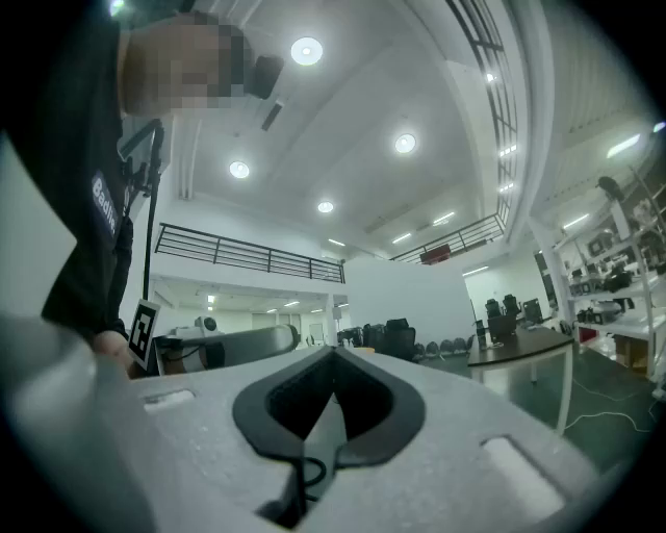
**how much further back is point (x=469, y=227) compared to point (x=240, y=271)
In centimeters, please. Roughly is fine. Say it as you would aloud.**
seventy-three centimetres

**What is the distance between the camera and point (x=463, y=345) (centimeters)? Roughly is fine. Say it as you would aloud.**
two hundred eighty-four centimetres

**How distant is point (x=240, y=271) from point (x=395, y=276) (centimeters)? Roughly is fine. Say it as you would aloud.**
four hundred forty-four centimetres

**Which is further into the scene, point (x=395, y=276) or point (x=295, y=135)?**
point (x=395, y=276)

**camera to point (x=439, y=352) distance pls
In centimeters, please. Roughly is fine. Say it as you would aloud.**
three hundred twenty centimetres

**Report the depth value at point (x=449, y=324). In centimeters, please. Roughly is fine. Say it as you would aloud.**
three hundred thirty-three centimetres

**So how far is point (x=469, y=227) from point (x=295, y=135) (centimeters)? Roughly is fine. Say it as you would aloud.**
six hundred thirty-one centimetres

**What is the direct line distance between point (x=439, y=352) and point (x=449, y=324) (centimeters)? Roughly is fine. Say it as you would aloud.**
seventy-five centimetres

